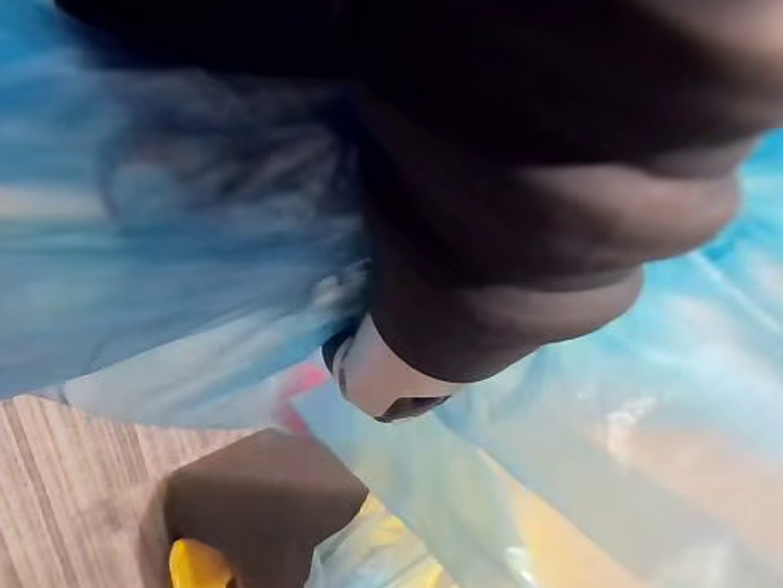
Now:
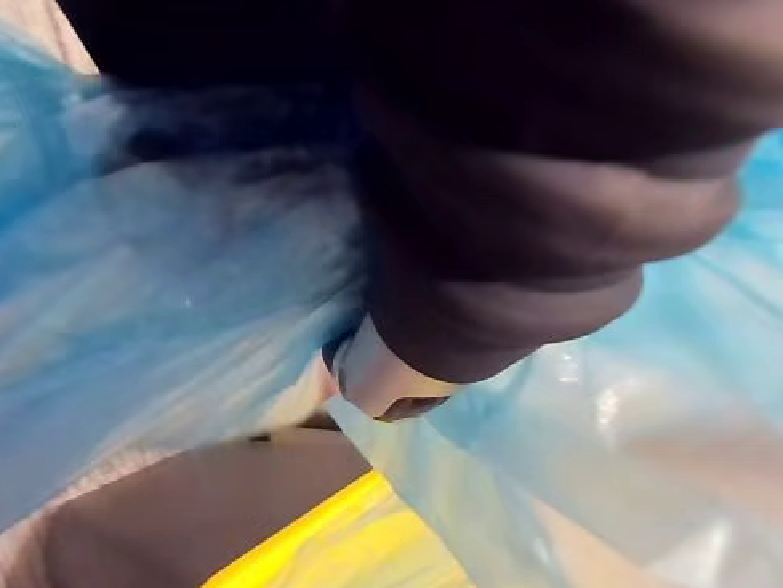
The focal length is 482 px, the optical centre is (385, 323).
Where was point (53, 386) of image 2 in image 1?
hidden
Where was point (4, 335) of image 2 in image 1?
hidden
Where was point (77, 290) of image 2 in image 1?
hidden
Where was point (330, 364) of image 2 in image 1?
on the gripper
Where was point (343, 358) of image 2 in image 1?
on the gripper
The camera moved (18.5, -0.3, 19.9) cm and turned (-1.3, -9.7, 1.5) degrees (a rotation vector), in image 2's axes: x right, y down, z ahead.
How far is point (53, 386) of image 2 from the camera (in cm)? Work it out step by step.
In image 1: hidden, so can't triangulate
Depth by eye: about 11.4 cm
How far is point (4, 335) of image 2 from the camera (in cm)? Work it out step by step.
In image 1: hidden, so can't triangulate
Depth by eye: about 11.0 cm
